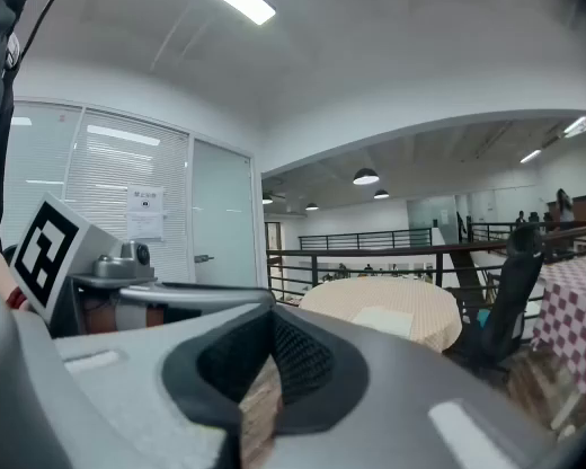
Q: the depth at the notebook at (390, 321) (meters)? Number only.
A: 0.78
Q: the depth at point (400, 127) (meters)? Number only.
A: 1.47
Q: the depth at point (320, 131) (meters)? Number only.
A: 2.00
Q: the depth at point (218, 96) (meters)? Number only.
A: 1.80
